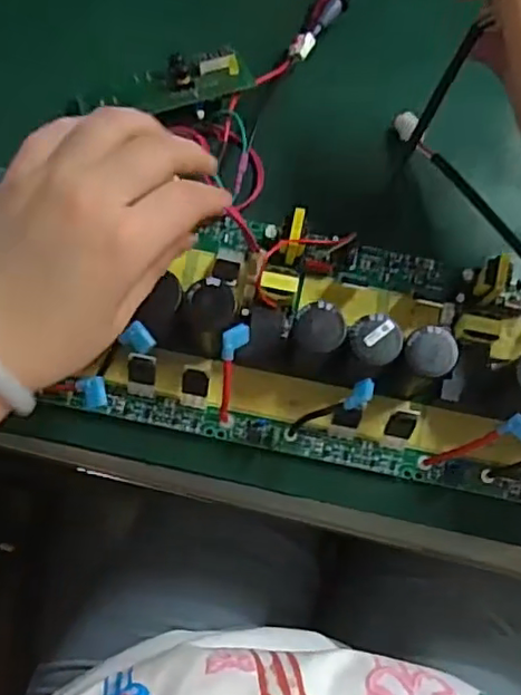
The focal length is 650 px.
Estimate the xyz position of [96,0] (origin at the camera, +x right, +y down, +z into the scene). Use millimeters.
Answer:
(-126, -258, 538)

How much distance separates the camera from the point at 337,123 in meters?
0.447

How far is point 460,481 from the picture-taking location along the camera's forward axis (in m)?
0.384

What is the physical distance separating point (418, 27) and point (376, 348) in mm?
231

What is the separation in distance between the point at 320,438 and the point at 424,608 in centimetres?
24.6

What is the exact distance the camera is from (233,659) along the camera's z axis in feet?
0.880

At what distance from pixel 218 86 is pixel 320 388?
194 mm

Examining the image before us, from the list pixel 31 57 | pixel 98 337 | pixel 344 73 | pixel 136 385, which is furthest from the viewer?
pixel 31 57

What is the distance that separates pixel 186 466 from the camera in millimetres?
393

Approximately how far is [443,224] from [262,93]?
14.3 cm

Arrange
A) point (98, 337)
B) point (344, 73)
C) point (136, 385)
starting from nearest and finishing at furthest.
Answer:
1. point (98, 337)
2. point (136, 385)
3. point (344, 73)

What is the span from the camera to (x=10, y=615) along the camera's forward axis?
0.923 meters

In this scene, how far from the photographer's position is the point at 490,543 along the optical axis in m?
0.403

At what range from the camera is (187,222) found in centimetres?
29.4

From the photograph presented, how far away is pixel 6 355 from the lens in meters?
0.261

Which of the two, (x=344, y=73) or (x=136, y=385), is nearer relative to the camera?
(x=136, y=385)

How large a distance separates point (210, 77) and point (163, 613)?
0.394m

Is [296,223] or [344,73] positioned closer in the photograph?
[296,223]

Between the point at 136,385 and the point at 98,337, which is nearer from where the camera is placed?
the point at 98,337

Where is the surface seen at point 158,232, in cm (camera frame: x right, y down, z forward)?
(-4.3, -4.6, 28.2)

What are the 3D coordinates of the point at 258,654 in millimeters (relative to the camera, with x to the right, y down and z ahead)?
(-1, 140, 275)

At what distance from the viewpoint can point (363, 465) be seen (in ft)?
1.265

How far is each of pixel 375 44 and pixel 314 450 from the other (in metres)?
0.264
